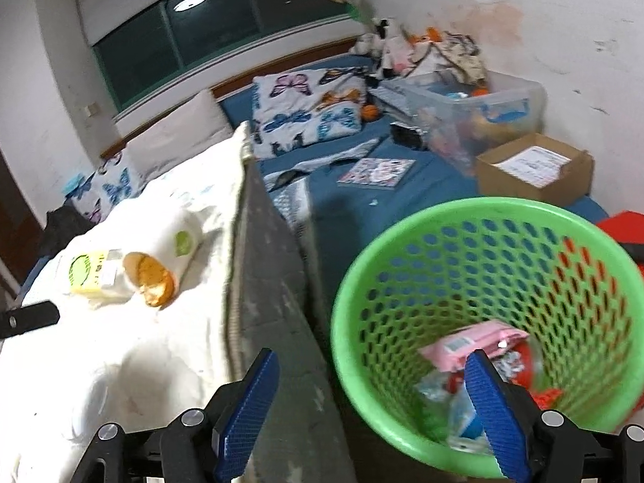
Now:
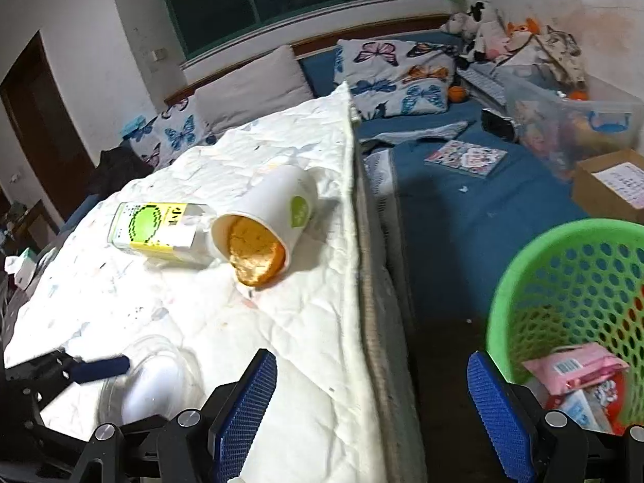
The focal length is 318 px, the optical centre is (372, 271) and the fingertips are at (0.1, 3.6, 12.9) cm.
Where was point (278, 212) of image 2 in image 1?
[165, 246]
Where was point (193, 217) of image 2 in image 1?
[114, 260]
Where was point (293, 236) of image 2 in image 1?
[179, 263]
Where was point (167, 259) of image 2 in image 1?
[101, 298]
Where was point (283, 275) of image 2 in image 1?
[176, 295]
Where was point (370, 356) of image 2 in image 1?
[231, 344]
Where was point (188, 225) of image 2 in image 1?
[110, 267]
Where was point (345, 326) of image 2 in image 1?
[213, 324]
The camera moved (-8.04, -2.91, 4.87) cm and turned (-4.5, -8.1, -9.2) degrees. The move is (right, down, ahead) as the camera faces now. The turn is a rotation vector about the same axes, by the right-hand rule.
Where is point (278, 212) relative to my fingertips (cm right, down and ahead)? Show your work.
Match in image 1: (165, 246)
Lens distortion: too large to triangulate
Depth ≈ 22.3 cm
Right of the camera ≈ -6.9 cm
Down from the camera ≈ -4.3 cm
From the fingertips = (right, down, depth) - fingertips = (-6.9, -4.3, 22.3) - (0.1, 3.6, 12.9) = (-7.0, -7.9, 9.4) cm
Between the fingers? no
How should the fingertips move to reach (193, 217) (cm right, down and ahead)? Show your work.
Match in image 1: (114, 260)
Lens distortion: too large to triangulate
Depth ≈ 25.9 cm
Right of the camera ≈ -16.6 cm
Down from the camera ≈ -5.1 cm
From the fingertips = (right, down, depth) - fingertips = (-16.6, -5.1, 25.9) - (0.1, 3.6, 12.9) = (-16.7, -8.7, 13.0) cm
Between the fingers? no
